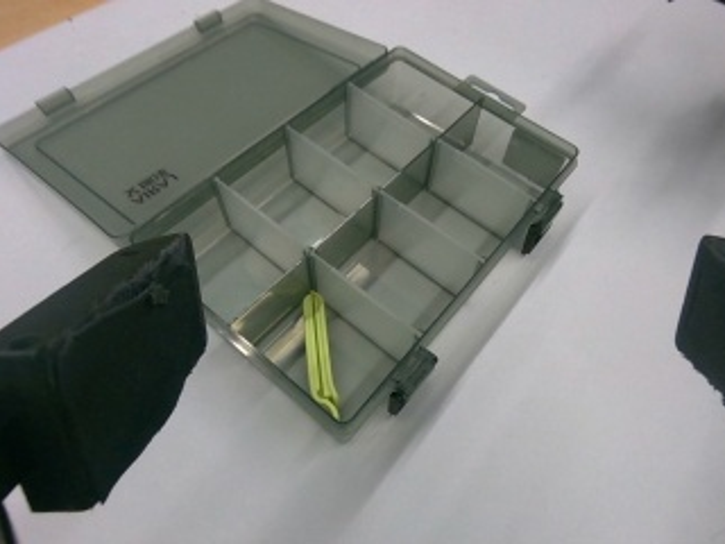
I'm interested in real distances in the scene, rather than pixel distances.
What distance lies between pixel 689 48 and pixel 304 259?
392mm

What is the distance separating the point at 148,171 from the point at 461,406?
0.21 m

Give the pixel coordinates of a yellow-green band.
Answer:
[316, 350]

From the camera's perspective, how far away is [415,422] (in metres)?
0.23

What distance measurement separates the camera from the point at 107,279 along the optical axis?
0.07 meters

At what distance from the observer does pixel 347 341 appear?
244 mm

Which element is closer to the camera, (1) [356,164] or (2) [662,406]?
(2) [662,406]

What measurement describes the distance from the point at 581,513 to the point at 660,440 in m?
0.06

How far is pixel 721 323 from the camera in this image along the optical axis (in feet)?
0.23

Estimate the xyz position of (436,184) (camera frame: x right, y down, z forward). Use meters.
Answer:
(0.044, -0.052, 0.287)

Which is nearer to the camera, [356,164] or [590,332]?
[590,332]

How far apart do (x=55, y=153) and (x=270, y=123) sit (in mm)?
120

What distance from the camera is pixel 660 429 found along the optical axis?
225 millimetres

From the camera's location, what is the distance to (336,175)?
259 millimetres

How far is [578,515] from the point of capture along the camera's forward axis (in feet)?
0.67

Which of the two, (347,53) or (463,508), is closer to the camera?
(463,508)

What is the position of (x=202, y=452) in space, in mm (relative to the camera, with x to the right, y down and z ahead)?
(-68, 78, 217)

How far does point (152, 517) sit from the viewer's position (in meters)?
0.20
